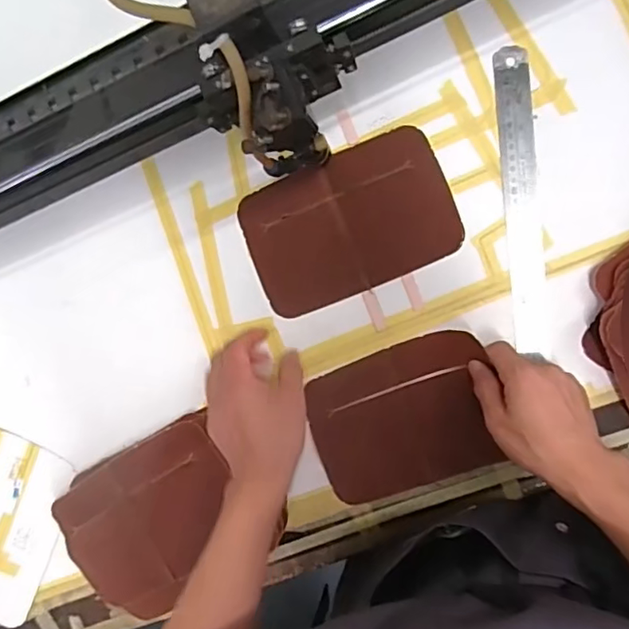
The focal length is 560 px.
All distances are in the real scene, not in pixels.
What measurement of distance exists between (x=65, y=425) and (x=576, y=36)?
626mm

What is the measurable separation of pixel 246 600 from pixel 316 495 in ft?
0.446

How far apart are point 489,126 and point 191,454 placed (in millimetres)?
419

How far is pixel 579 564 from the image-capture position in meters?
0.404

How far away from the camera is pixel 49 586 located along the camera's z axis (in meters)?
0.608

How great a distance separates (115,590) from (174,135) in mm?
456

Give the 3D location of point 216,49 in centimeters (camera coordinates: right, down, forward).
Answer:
(-5.9, -16.2, 34.5)

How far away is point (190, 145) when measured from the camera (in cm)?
56.3

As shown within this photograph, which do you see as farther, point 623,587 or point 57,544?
point 57,544

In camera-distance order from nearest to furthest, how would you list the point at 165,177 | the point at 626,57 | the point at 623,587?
the point at 623,587
the point at 626,57
the point at 165,177

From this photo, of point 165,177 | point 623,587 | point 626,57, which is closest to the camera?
point 623,587

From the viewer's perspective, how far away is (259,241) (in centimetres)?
55.6

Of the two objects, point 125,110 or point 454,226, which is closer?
point 125,110

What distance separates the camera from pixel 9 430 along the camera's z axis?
0.611 metres

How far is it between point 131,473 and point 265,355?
0.176 m

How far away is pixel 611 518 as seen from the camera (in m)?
0.380

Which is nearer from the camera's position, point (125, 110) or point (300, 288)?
point (125, 110)

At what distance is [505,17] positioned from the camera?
0.492 m

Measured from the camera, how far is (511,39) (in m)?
0.494

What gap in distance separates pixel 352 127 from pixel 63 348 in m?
0.377

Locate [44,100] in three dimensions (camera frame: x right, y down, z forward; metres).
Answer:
(-0.218, -0.174, 0.466)

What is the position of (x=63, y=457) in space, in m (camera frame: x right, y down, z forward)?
(-0.263, 0.151, 0.606)

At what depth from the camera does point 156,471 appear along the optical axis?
554mm
